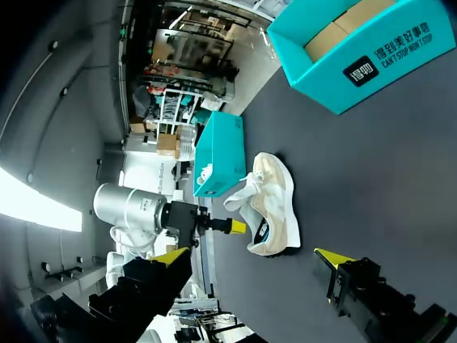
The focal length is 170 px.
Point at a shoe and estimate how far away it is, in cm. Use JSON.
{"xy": [263, 202], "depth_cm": 39.0}
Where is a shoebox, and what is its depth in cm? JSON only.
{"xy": [220, 147], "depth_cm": 63.6}
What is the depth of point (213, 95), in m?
3.03
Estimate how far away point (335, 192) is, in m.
0.32
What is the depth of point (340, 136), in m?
0.31
